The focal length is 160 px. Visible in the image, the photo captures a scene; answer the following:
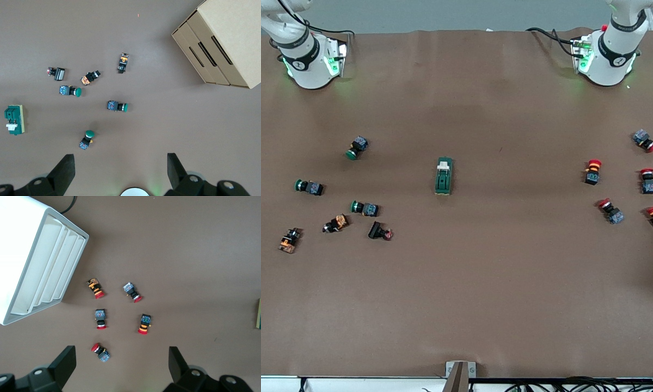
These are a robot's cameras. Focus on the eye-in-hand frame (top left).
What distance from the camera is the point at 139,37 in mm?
613

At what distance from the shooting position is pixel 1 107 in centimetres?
65.8

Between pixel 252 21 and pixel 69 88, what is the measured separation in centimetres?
60.1

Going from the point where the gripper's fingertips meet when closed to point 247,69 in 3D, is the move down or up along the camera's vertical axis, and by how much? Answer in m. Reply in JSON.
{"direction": "up", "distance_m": 0.132}

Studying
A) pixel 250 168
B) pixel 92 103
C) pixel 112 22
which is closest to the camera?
pixel 112 22

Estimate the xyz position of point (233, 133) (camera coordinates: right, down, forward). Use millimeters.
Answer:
(439, 151, 676)

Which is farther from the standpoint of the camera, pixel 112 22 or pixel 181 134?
pixel 181 134

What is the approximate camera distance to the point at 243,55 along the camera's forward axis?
37.9 centimetres

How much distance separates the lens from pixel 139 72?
63.4cm

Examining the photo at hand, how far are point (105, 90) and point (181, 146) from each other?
405 millimetres

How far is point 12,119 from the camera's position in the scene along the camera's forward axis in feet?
2.05

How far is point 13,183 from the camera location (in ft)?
2.35

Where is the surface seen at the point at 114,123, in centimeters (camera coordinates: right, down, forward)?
(-7.2, 10.5, 66.9)

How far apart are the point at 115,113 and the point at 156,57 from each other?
28.4cm

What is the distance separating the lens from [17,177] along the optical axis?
71.1 centimetres

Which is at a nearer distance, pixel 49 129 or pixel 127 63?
pixel 127 63

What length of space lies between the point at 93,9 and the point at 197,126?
62.9 cm

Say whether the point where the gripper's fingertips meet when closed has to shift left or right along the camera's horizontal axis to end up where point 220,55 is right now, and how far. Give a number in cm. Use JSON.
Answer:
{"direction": "right", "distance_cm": 24.4}

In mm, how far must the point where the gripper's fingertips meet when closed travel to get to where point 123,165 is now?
589

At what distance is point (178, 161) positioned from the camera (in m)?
0.13

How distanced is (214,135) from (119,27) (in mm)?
601

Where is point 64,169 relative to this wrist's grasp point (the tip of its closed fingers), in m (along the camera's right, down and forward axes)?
(-0.043, -0.003, -0.037)

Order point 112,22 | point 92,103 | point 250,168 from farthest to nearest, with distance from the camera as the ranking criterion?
point 250,168 → point 92,103 → point 112,22

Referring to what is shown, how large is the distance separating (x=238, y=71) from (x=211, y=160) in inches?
18.57

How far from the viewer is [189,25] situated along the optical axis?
1.473 feet

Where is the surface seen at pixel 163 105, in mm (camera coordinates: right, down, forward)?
(134, 30, 657)

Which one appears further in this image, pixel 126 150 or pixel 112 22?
pixel 126 150
